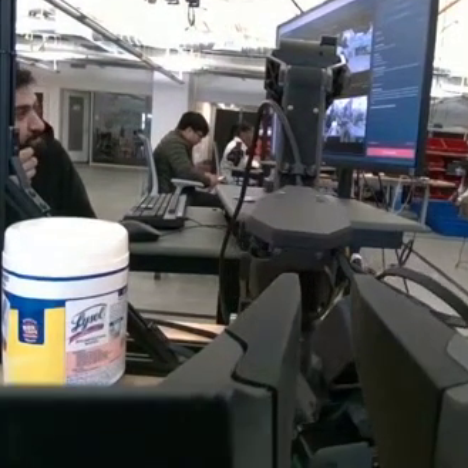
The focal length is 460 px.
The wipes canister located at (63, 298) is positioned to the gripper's left.
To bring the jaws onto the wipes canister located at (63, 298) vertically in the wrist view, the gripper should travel 15 cm down.
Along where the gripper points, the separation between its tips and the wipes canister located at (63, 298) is 24 cm.
